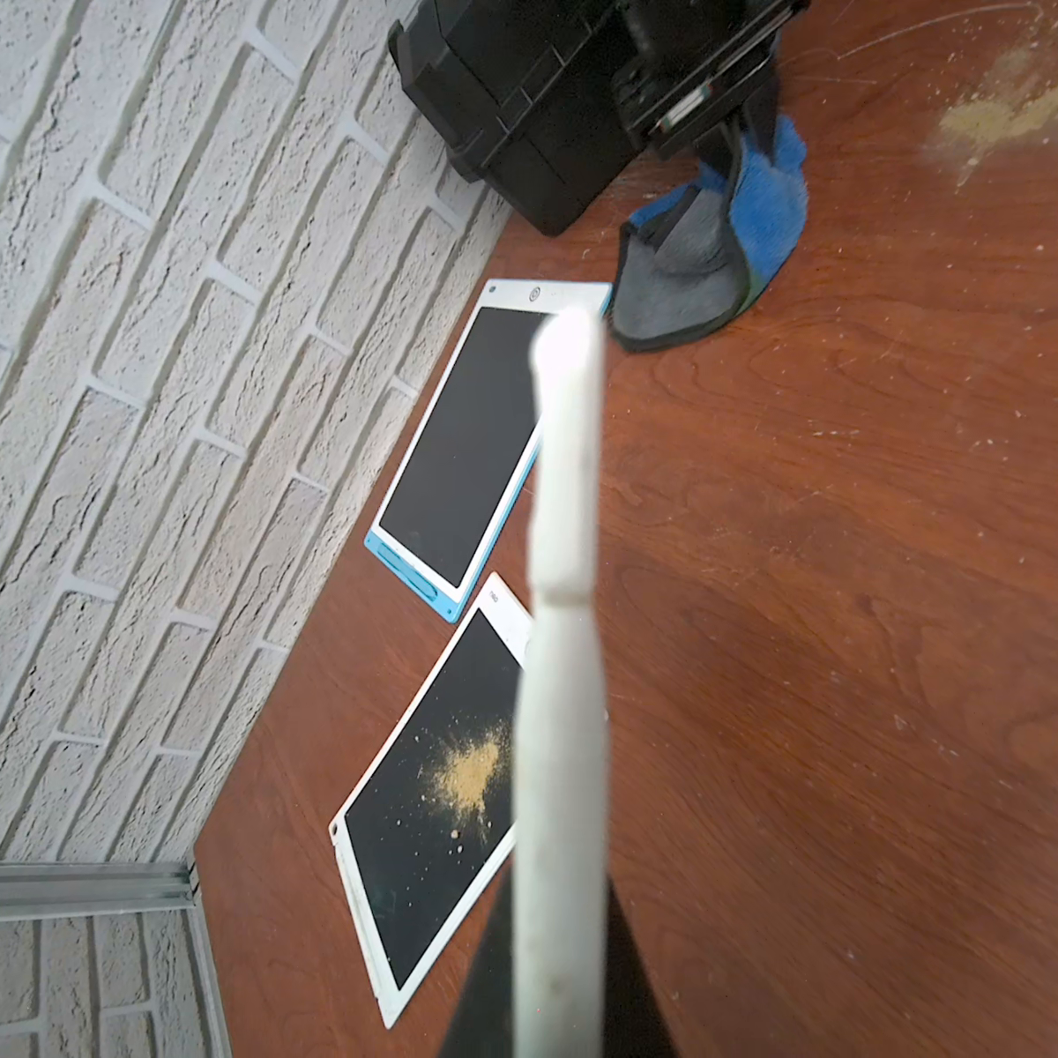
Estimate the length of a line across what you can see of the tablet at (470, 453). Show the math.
Real span ≈ 28.2 cm
Edge pixels: (409, 586), (550, 283)
Span in the image = √((550 − 409)² + (586 − 283)²) = 334 px
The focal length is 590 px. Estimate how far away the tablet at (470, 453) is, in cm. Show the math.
Depth = focal length × real span / span in the image = 590 × 28.2 / 334 = 49.8 cm
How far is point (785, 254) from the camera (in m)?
0.363
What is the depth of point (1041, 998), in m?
0.203
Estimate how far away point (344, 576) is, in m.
0.622
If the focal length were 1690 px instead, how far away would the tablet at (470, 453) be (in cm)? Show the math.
Depth = focal length × real span / span in the image = 1690 × 28.2 / 334 = 142.7 cm
